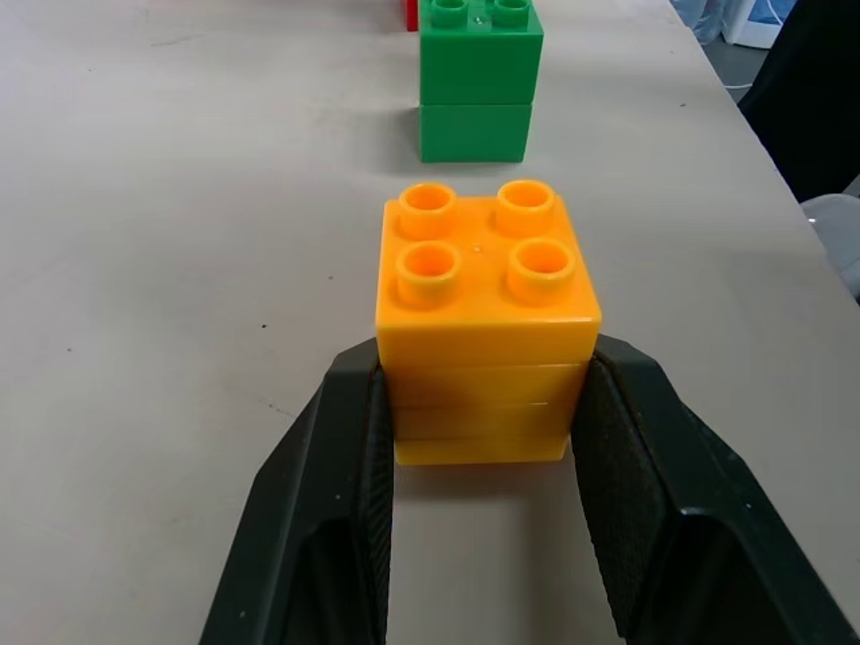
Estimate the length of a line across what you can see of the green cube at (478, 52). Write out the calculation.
Real size ~ 3.0 cm
Endpoints: (421, 52), (540, 52)
Size in pixels = 540 - 421 = 119 px
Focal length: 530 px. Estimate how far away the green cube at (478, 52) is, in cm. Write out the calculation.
Depth = focal length * real size / size in pixels = 530 * 3.0 / 119 = 13.4 cm
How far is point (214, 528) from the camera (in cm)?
8.7
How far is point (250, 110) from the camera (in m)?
0.17
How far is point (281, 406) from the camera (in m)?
0.10
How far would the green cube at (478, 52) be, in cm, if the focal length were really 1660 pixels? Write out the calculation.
Depth = focal length * real size / size in pixels = 1660 * 3.0 / 119 = 41.8 cm
